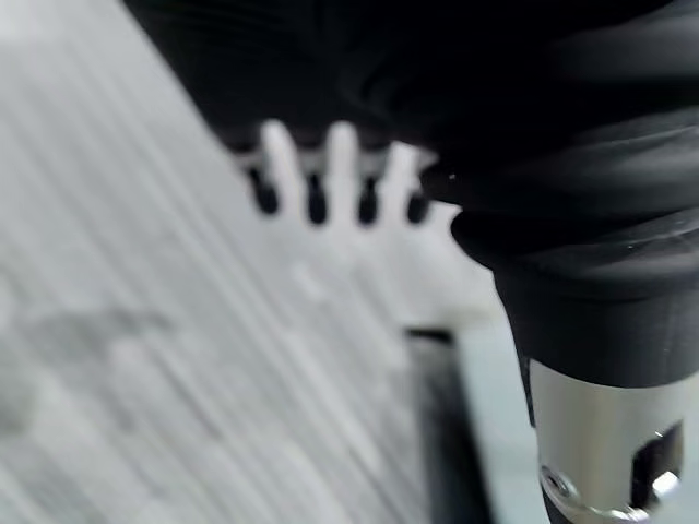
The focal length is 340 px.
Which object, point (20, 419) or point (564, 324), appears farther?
point (20, 419)

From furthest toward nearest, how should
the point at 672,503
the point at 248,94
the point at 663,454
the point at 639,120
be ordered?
the point at 672,503 → the point at 663,454 → the point at 248,94 → the point at 639,120

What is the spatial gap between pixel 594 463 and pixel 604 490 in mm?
41

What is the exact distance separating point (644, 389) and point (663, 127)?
64 mm

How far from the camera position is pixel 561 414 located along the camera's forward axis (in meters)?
0.103

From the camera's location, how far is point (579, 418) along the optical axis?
99mm

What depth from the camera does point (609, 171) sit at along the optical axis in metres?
0.065

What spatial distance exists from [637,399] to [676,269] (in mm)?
38

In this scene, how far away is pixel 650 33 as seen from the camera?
0.182ft

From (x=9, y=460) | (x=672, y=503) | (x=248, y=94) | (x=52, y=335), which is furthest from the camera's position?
(x=52, y=335)

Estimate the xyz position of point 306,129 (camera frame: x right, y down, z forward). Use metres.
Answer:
(-0.015, -0.045, 0.101)

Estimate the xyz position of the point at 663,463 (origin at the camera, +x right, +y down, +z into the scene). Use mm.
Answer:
(116, 69, 129)

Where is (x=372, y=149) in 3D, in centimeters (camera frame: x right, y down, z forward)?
(0.6, -4.8, 12.3)

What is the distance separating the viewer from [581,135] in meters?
0.066

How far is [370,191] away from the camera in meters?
0.161

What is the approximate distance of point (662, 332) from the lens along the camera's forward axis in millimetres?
81

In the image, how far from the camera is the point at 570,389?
0.097m

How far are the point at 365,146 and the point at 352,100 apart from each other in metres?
0.034

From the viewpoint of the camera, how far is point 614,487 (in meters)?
0.128

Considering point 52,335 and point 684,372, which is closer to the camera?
point 684,372

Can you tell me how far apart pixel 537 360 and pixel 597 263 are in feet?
0.124

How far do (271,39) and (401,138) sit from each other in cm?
3.6

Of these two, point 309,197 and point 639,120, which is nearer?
point 639,120
